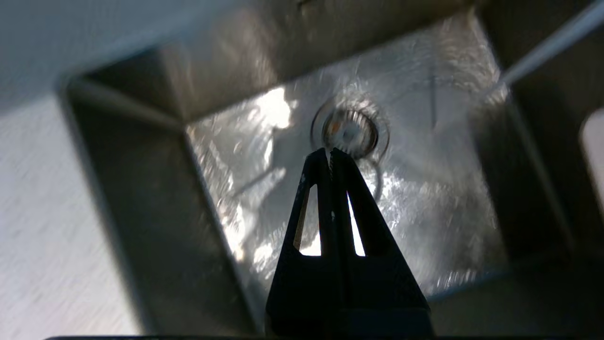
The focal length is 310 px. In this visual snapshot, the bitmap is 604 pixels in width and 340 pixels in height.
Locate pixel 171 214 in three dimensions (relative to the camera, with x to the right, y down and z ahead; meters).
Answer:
(-0.167, 0.051, 0.388)

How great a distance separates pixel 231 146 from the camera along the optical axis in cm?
49.8

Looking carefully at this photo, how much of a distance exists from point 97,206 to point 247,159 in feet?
0.79

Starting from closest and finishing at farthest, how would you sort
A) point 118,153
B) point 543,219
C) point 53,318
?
point 53,318 → point 118,153 → point 543,219

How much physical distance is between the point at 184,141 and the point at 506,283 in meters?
0.52

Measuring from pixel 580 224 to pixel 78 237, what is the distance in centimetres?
61.0

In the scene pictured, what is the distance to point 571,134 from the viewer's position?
1.256ft

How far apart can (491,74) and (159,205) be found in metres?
0.52

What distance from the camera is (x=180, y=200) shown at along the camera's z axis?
1.380ft

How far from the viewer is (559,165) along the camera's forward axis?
42.3cm

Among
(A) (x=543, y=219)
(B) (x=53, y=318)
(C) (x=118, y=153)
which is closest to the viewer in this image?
(B) (x=53, y=318)

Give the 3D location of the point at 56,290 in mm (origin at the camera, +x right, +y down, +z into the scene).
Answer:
(-225, 106, 278)

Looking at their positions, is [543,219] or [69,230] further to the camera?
[543,219]

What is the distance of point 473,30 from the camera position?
18.55 inches

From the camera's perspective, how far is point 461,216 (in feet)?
1.54

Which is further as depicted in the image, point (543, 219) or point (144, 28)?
point (543, 219)

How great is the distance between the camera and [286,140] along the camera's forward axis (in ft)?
1.62

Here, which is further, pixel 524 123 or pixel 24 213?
pixel 524 123

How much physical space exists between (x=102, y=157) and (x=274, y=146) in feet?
0.81

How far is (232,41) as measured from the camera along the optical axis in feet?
1.08

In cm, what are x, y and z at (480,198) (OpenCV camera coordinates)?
(27.2, 3.7, 46.9)

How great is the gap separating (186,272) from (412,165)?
1.169 feet

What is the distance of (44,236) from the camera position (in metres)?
0.28
